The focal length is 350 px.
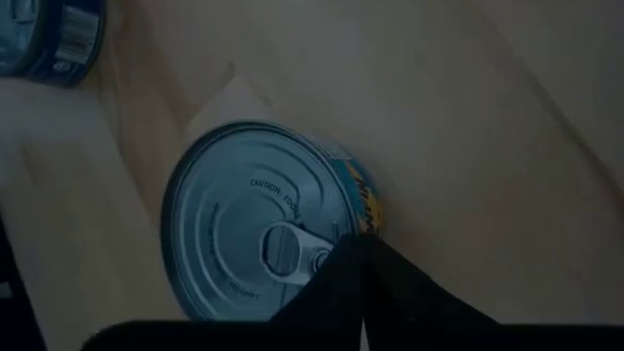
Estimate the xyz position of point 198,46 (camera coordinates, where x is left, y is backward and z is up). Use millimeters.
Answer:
(57, -178, 65)

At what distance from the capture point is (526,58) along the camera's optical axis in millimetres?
113

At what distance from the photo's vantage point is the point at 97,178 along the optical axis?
8.62 inches

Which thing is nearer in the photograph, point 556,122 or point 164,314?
point 556,122

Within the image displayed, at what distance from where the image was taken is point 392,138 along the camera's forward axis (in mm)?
134

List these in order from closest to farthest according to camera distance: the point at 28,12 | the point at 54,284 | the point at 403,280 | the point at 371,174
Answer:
the point at 403,280
the point at 371,174
the point at 28,12
the point at 54,284

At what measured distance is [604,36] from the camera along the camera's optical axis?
0.103 meters

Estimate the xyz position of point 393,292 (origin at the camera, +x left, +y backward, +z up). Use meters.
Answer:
(-0.016, -0.065, -0.022)

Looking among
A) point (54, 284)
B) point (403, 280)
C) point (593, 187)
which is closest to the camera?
point (403, 280)

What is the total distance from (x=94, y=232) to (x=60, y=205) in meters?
0.039

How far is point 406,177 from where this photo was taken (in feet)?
0.431

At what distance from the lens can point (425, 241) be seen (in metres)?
0.129

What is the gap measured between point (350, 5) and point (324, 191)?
0.079 m

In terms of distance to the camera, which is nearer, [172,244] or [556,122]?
[556,122]

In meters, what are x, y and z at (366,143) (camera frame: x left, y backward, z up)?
(-0.022, -0.139, 0.013)

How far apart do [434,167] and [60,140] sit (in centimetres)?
23.9

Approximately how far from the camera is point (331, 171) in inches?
4.48

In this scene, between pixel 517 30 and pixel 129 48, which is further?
pixel 129 48

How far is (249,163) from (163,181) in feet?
0.291

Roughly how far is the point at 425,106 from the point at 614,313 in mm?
90

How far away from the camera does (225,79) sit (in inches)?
6.71

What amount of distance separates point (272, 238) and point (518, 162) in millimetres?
88

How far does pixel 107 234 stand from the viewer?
21.6 centimetres
